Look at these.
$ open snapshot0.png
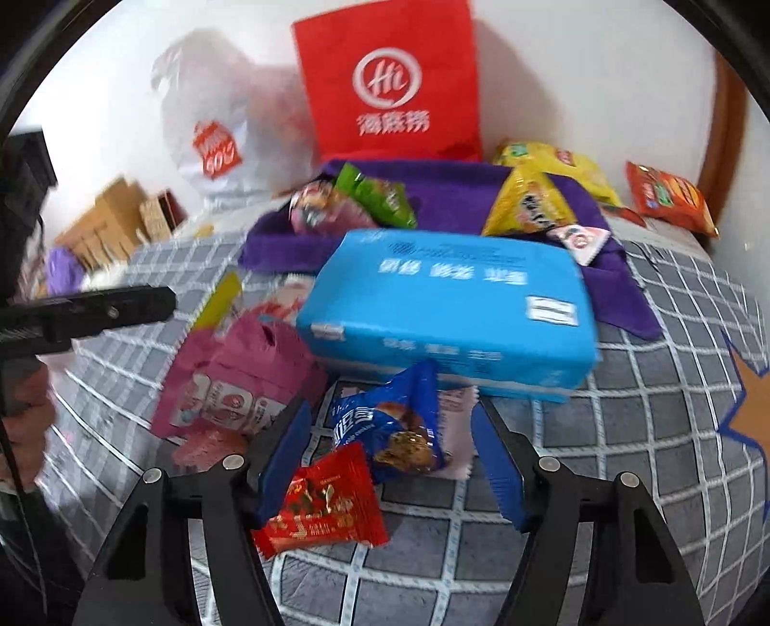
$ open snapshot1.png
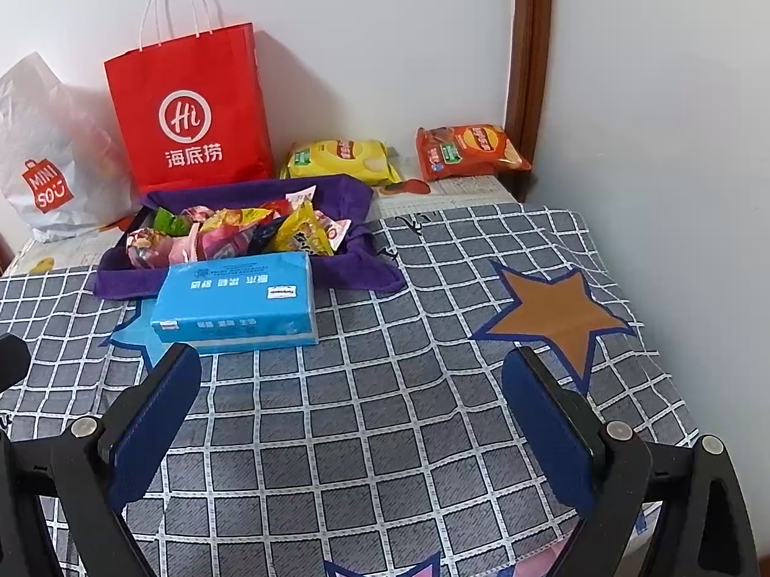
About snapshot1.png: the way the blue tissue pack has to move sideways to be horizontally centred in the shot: right.
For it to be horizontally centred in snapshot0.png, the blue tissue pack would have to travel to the left.
